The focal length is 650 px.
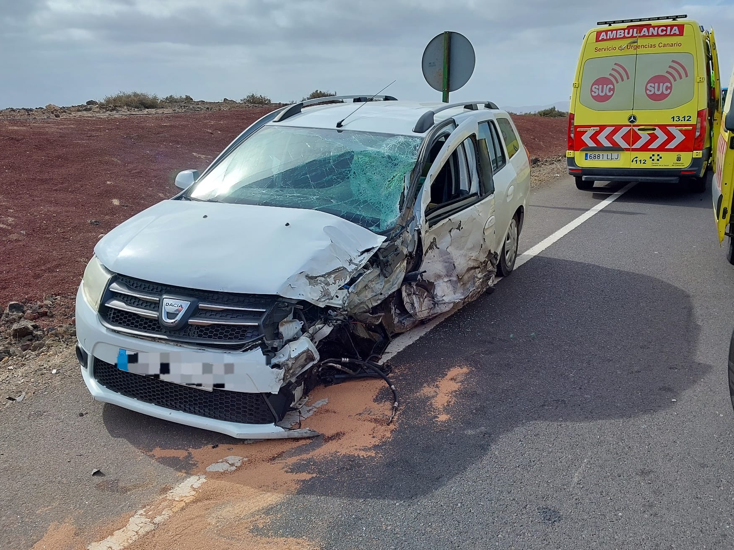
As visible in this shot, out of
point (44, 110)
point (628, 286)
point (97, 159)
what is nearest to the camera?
point (628, 286)

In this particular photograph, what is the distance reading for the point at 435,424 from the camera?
3.79 meters

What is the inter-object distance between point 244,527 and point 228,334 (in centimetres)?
100

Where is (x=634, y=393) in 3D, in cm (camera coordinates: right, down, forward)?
(170, 75, 410)

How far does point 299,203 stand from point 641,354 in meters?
2.72

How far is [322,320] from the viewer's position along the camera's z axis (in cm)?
385

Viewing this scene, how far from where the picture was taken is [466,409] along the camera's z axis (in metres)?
3.96

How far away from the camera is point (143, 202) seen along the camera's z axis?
32.0ft

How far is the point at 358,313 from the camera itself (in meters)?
4.14

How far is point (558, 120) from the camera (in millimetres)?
33214

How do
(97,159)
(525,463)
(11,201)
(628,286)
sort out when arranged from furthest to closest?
1. (97,159)
2. (11,201)
3. (628,286)
4. (525,463)

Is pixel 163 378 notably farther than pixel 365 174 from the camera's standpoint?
No

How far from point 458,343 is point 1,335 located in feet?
11.8

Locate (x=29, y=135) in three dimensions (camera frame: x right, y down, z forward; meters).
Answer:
(-6.38, -2.64, 12.45)

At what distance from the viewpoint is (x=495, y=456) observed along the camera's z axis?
135 inches

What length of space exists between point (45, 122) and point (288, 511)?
15646mm

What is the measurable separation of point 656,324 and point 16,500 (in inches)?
184

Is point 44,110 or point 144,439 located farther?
point 44,110

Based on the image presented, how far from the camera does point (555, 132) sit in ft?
86.6

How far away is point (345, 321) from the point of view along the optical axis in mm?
4009

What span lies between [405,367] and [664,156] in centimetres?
844

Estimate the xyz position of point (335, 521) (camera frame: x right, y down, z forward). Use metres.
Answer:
(-0.14, 1.12, 2.96)

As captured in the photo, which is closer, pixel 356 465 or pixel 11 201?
pixel 356 465
